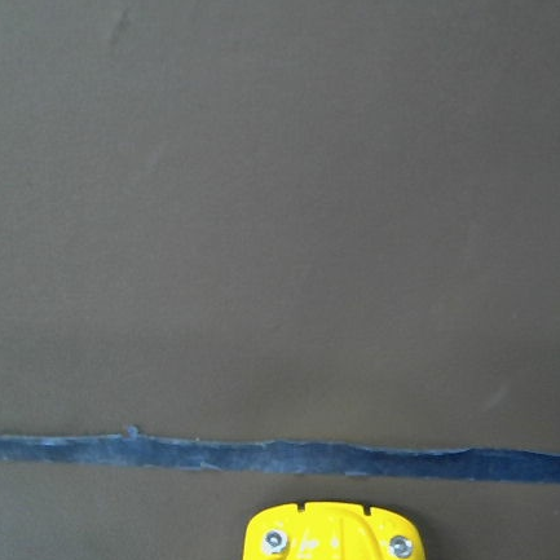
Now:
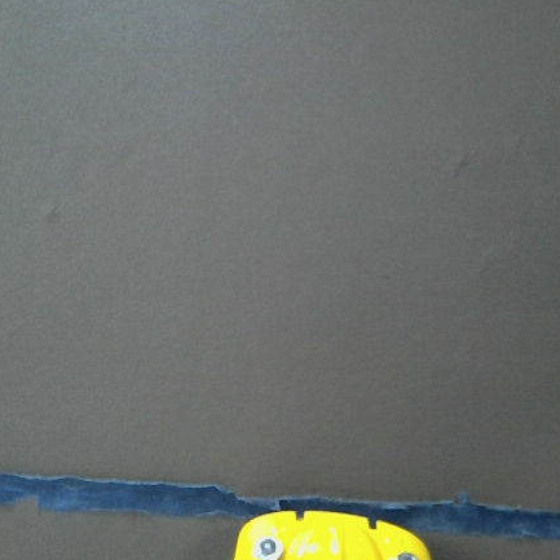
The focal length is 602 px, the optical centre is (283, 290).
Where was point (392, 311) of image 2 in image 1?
[41, 226]
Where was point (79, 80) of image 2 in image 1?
out of view
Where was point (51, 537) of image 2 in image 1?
out of view
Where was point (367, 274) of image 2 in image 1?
[6, 182]
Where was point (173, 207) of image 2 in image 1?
out of view
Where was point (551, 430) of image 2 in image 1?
[237, 359]
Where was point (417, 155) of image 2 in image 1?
[59, 14]
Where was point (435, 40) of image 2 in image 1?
out of view
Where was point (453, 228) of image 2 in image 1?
[113, 116]
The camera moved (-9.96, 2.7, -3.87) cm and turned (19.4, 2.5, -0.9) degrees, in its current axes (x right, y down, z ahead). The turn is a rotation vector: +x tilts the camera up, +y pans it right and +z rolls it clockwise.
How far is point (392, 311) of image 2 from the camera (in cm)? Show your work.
Match in image 1: (41, 226)
Lens distortion: small
Without the rotation = (41, 226) rotated by (-19.4, -2.5, 0.9) degrees = (4, 429)
Shift in x = 4 - 392 = -388 px
Pixels from centre = 4 - 283 = -279 px
Depth = (focal length * move right - pixels from centre * move ahead) / shift = (602 * (-9.96) - (-279) * (-3.87)) / (-388) = (-5995.92 - 1079.73) / (-388) = -7075.65 / (-388) = 18.2 cm
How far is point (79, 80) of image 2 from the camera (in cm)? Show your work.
Match in image 1: out of view, so can't triangulate
Depth ≈ 18.5 cm
